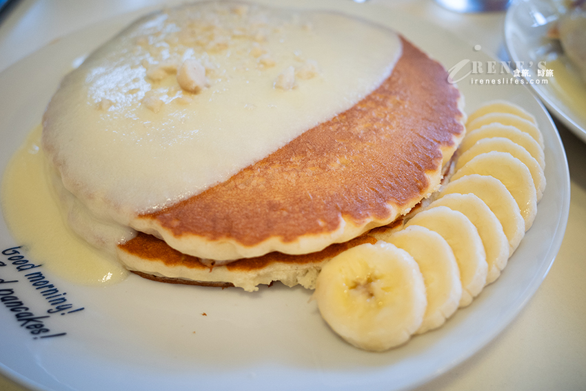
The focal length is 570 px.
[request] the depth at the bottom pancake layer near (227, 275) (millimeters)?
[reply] 178 millimeters
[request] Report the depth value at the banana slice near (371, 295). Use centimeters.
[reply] 16.2 centimeters
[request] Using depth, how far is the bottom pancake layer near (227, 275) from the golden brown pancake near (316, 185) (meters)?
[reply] 0.040 meters
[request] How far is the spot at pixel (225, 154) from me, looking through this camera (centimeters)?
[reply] 18.7 centimeters
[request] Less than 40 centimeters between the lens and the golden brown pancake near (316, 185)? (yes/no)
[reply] yes
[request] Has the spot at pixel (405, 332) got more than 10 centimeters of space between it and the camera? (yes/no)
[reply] yes
